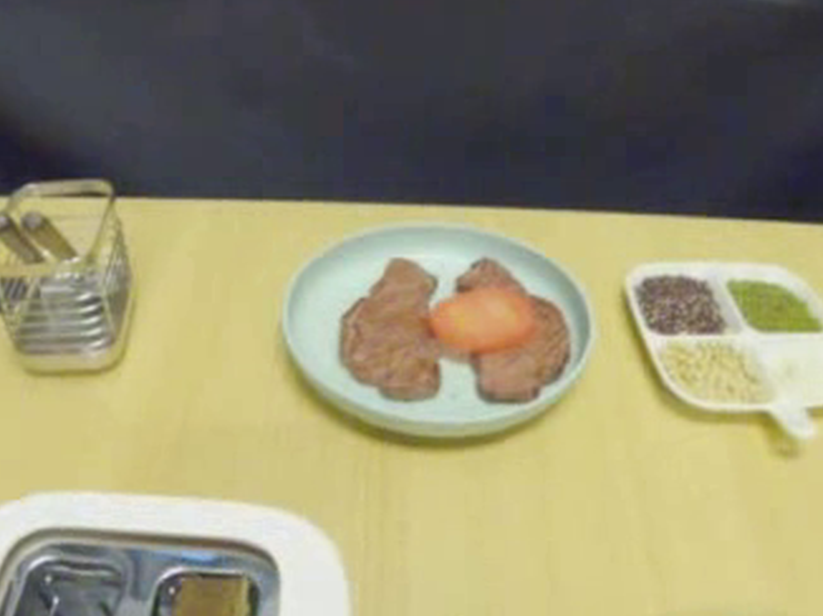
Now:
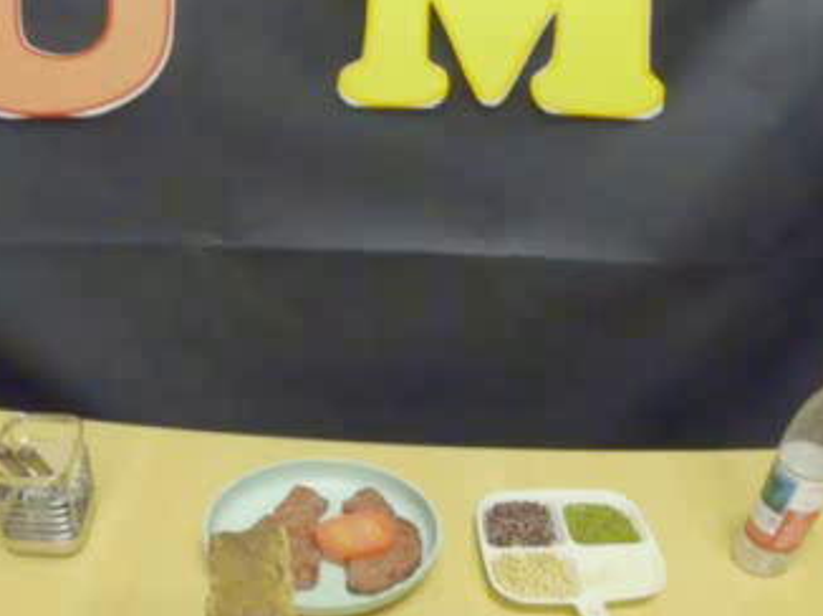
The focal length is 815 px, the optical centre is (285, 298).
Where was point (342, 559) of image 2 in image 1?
[468, 354]
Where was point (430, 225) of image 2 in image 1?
out of view
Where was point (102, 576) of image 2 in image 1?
[148, 400]
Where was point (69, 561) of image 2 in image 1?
[104, 380]
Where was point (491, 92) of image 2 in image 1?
out of view
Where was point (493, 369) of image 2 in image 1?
[609, 131]
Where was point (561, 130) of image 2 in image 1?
out of view
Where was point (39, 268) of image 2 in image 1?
[49, 28]
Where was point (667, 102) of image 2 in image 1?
out of view
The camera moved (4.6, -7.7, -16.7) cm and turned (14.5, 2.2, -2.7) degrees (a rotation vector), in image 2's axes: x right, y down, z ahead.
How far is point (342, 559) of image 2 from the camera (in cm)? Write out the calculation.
Match in image 1: (468, 354)
Lens distortion: too large to triangulate
Estimated depth ≈ 63.8 cm
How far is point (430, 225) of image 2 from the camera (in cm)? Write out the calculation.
Match in image 1: out of view, so can't triangulate
Estimated depth ≈ 87.6 cm
